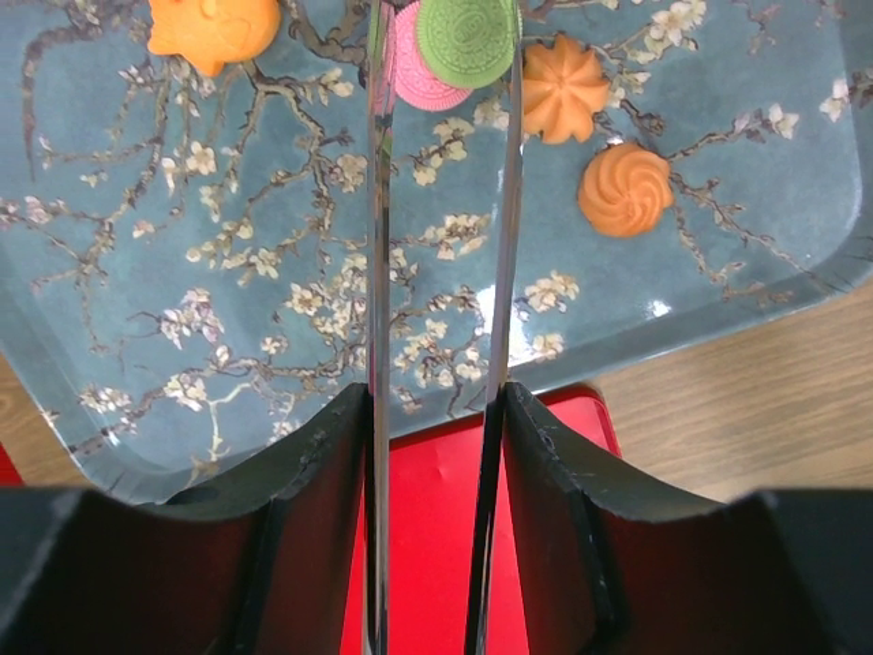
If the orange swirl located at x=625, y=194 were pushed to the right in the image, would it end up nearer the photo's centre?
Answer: no
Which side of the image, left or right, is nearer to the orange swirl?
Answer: right
